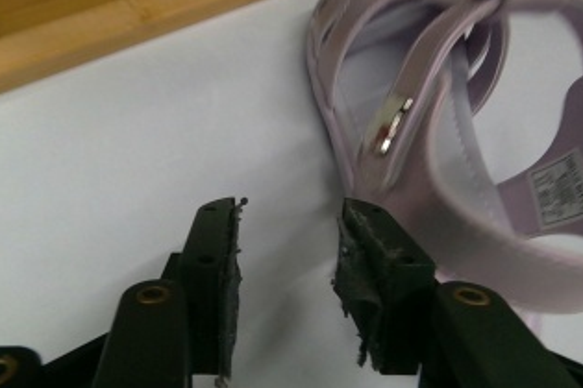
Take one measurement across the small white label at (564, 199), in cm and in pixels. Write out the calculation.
Real size ≈ 1.9 cm
Edge pixels: (552, 163), (572, 220)
Size in the image = sqrt((572 - 552)^2 + (220 - 163)^2) = 60 px
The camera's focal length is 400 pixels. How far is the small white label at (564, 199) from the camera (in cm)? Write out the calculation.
Depth = focal length * real size / size in the image = 400 * 1.9 / 60 = 12.7 cm
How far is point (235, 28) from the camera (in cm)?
19.3
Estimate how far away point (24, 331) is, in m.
0.124
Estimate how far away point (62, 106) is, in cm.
16.6
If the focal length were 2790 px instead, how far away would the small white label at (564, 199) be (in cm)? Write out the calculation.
Depth = focal length * real size / size in the image = 2790 * 1.9 / 60 = 88.3 cm
